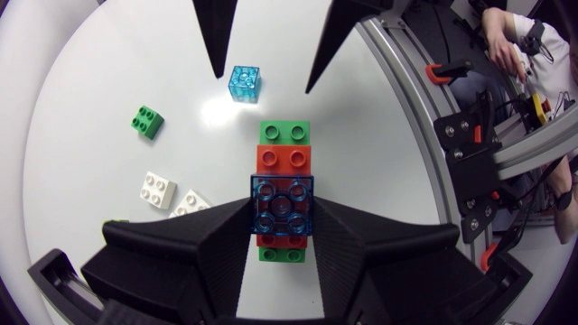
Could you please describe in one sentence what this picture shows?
A wrist or gripper camera looks down at a white round table with colourful toy bricks on it, with black gripper fingers in view and part of a person at the upper right.
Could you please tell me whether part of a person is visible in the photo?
Yes, part of a person is visible at the upper right.
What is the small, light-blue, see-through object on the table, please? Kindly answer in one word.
Brick
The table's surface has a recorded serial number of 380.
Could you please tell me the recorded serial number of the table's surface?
The recorded serial number of the table's surface is 380.
Can you measure the surface at (157,159) to the long green brick seen at (284,134) (millimeters)? Digits only.
174
